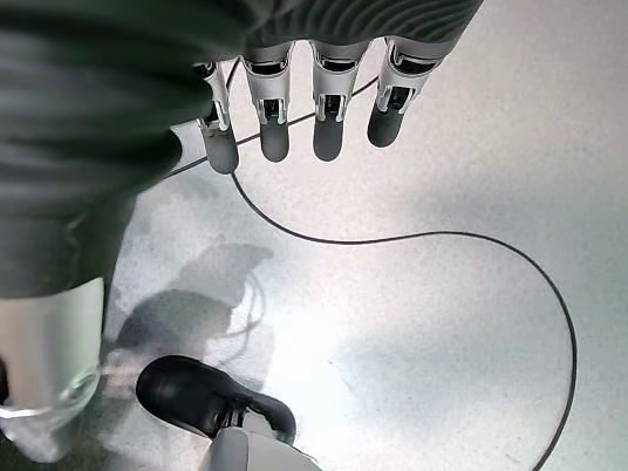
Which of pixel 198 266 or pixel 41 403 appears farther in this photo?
pixel 198 266

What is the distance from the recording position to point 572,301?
1.784 feet

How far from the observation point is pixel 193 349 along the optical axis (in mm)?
446

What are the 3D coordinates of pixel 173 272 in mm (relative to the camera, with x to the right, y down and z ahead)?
(-177, 47, 460)

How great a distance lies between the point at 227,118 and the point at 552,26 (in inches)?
28.53

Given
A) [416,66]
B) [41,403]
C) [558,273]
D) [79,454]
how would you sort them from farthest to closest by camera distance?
[558,273] > [79,454] > [416,66] > [41,403]

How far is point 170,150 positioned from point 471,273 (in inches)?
20.71

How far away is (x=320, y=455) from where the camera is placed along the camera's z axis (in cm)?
44.3

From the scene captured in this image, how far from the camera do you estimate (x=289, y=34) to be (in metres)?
0.077

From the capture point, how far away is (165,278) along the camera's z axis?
457mm

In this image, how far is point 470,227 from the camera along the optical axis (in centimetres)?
54.1

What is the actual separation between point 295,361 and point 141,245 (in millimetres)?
244

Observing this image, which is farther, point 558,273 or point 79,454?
point 558,273

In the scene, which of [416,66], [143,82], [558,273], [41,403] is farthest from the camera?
[558,273]

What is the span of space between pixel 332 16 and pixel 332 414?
18.21 inches

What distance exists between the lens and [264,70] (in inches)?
5.49

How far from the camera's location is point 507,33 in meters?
0.638

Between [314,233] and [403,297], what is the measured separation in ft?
0.476

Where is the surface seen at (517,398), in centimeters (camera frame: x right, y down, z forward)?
(26.2, 21.2, 49.5)

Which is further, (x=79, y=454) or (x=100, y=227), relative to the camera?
(x=79, y=454)

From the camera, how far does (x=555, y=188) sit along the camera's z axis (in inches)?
22.88

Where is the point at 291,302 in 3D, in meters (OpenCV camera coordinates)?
(-0.029, 0.087, 0.475)

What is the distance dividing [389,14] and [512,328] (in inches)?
21.25
